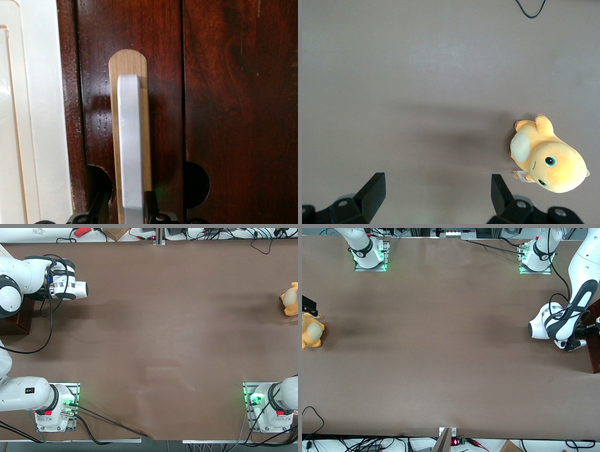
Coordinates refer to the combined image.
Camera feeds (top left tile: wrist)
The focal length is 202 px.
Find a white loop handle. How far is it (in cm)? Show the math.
Pixel: (130, 145)
Opposite edges: (120, 162), (142, 161)
Size in the image = √((142 − 120)² + (162 − 161)²) = 22 px
Physical size ≈ 1.4 cm
Distance from the camera = focal length × physical size ÷ size in the image = 202 × 1.4 ÷ 22 = 12.9 cm
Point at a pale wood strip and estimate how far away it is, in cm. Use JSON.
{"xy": [127, 62], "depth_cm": 15.4}
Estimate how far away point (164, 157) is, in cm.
16.6
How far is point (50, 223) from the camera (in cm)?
10.9
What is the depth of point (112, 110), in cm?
15.9
